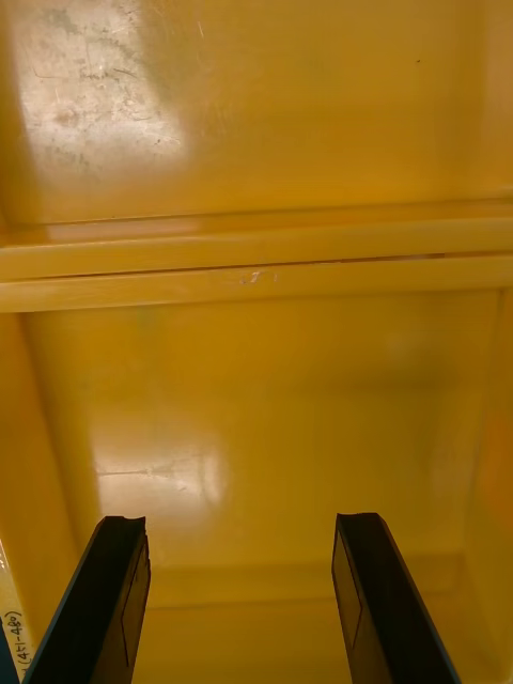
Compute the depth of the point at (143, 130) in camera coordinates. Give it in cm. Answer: 22.9 centimetres.
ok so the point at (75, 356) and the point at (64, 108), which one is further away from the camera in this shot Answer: The point at (75, 356).
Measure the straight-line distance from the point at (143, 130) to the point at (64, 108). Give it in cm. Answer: 4.4 centimetres.
